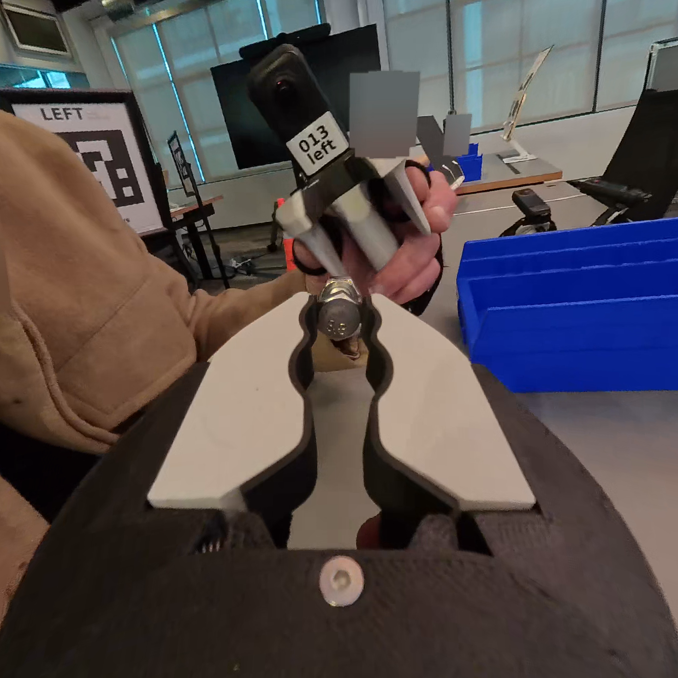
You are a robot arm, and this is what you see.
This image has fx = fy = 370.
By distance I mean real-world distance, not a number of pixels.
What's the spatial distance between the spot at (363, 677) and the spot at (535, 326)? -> Approx. 32.6 cm.
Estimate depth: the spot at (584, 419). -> Approx. 32.8 cm.
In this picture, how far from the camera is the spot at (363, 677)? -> Approx. 4.4 cm.
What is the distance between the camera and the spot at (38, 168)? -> Approx. 28.5 cm.
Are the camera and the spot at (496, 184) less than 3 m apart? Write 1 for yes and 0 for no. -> 1
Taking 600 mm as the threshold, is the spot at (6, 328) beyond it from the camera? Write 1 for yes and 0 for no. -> 0
